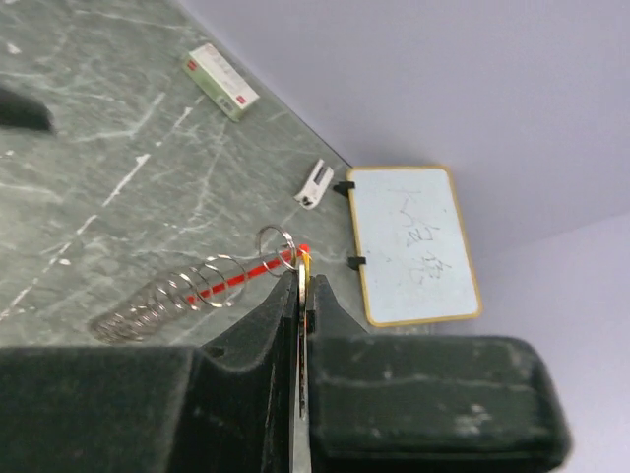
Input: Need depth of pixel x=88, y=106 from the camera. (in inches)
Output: 18.6
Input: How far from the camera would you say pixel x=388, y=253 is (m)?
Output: 0.687
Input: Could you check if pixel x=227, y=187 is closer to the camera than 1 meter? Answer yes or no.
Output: yes
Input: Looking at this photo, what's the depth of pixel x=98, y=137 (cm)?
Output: 47.0
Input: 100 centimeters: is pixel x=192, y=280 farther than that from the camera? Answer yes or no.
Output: no
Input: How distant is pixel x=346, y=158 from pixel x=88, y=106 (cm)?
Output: 47.9
